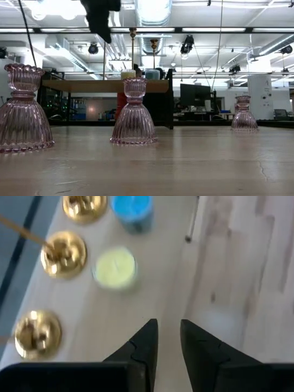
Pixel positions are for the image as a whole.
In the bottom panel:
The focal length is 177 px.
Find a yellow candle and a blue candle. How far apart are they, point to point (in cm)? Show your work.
Yellow candle: at (115, 267), depth ≈ 20.1 cm
Blue candle: at (133, 209), depth ≈ 20.9 cm
Gap in the image plane ≈ 7.3 cm
Depth gap = 20.9 - 20.1 = 0.8 cm
Distance = √(gap in the image plane² + depth gap²) = √(7.3² + 0.8²) = 7.3 cm
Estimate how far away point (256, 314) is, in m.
0.343
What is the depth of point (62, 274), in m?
0.241
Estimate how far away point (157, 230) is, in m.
0.238
